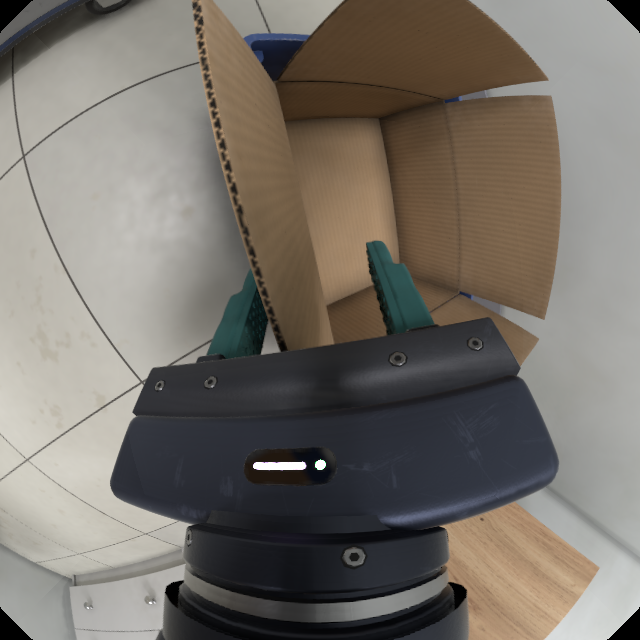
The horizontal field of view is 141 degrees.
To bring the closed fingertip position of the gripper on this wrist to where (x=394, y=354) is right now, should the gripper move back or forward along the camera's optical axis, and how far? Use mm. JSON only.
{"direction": "back", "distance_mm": 89}

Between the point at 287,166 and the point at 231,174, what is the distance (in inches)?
4.16

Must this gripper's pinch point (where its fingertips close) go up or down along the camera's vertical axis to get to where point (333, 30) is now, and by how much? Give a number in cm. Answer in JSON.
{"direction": "up", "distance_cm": 15.0}

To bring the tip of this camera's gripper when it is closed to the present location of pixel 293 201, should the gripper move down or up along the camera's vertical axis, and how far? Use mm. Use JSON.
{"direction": "up", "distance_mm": 48}

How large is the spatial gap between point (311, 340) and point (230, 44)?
0.162 m

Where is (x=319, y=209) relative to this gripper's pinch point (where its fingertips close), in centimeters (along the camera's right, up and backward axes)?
(0.0, 13.4, -21.6)

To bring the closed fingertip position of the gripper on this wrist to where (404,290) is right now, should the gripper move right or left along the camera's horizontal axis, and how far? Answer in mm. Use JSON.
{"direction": "right", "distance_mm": 34}

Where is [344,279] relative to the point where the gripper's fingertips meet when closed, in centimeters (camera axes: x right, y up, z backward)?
(4.3, 3.7, -28.5)

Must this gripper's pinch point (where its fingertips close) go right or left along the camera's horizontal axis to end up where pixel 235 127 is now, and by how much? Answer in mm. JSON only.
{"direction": "left", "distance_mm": 29}

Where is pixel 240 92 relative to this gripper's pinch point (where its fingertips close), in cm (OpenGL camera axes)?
(-3.2, 6.2, 7.6)

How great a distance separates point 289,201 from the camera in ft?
0.487

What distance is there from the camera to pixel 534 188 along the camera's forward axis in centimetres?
20.6

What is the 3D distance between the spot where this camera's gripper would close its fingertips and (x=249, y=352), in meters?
0.069

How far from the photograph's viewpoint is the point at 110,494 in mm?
354

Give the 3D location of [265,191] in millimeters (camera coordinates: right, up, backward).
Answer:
(-23, 55, -100)

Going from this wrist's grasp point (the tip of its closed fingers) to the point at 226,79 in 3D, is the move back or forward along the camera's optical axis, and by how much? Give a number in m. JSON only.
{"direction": "back", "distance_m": 0.089}

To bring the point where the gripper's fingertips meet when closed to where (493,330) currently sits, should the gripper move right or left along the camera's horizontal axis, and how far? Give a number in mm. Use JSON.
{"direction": "right", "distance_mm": 47}

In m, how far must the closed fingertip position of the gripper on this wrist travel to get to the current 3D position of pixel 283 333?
0.063

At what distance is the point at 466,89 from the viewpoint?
18.4 centimetres

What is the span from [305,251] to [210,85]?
13.4cm
